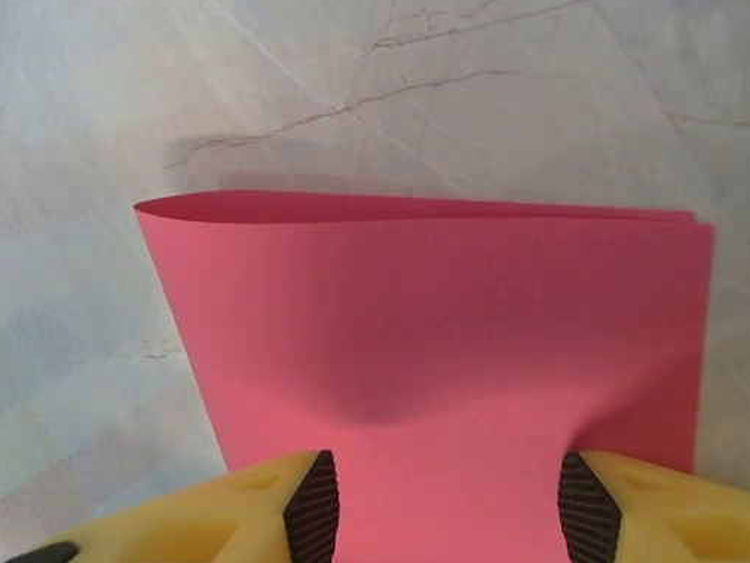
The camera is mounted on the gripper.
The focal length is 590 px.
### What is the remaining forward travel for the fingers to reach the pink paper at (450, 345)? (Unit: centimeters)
0.5 cm.

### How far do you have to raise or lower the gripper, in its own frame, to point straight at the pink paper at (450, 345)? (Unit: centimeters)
Up 2.2 cm.

